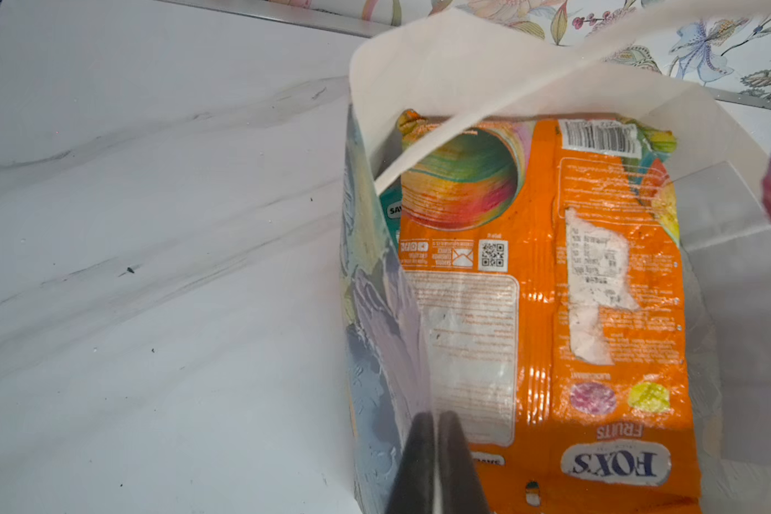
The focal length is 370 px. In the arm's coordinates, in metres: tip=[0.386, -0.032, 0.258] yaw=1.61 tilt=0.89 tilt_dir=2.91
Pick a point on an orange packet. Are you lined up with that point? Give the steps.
Orange packet: pixel (543, 304)
Going straight down, the gripper lands at: (341, 403)
Gap right in the picture ≈ 0.053 m
Gap up in the picture ≈ 0.039 m
Picture right, in the arm's axes = (cos(yaw), sin(yaw)) = (cos(1.61), sin(1.61)) = (-0.039, 0.999)
Picture up, in the arm's axes = (-sin(yaw), cos(yaw)) = (-0.999, -0.039)
Move = gap right · picture right + gap up · picture up = 0.053 · (-0.039, 0.999) + 0.039 · (-0.999, -0.039) = (-0.041, 0.051) m
Target = tip + move = (0.386, -0.032) + (-0.041, 0.051) = (0.345, 0.019) m
Length of the move = √((-0.041)² + 0.051²) = 0.065 m
Lined up (within 0.02 m)? 0.065 ≥ 0.02, so no
